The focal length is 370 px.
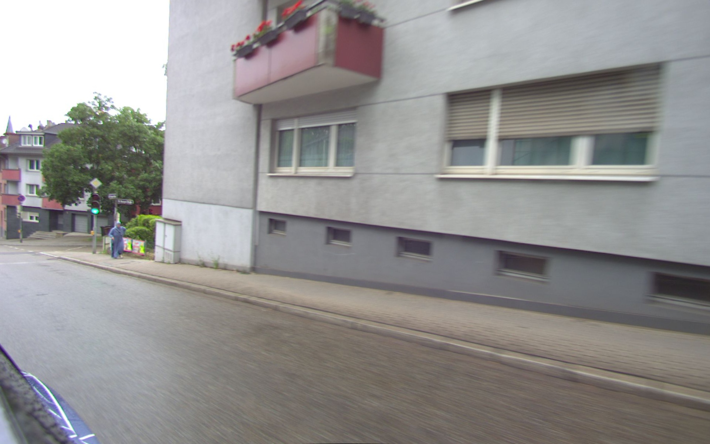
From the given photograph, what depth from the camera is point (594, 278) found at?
500 cm

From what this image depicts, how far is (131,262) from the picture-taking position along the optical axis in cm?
1397

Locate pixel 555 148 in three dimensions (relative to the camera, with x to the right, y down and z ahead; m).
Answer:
(3.14, -1.08, 5.63)

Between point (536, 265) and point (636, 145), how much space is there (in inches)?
83.4

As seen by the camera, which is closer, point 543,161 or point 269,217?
point 543,161

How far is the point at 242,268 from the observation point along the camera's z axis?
10.4 m

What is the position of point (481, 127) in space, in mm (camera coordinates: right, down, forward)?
(2190, -1495, 6120)

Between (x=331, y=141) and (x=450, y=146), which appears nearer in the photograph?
(x=450, y=146)

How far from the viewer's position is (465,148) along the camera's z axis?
647 cm

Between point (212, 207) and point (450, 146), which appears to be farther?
point (212, 207)

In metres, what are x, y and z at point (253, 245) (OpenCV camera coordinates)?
(-2.63, 0.65, 10.12)

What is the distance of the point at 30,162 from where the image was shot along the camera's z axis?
4080 cm

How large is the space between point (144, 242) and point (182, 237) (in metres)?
7.72

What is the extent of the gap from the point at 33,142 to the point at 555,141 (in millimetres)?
52012

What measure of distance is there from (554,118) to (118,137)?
111 feet

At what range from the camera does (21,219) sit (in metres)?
41.2

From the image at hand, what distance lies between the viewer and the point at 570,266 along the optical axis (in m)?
5.20

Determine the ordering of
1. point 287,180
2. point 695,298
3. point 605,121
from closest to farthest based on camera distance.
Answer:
1. point 695,298
2. point 605,121
3. point 287,180

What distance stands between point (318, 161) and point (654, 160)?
6229mm

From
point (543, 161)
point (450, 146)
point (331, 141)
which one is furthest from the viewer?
point (331, 141)

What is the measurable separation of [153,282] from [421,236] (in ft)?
24.4

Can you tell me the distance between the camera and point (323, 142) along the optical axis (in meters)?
8.72

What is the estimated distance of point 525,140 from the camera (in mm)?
5828
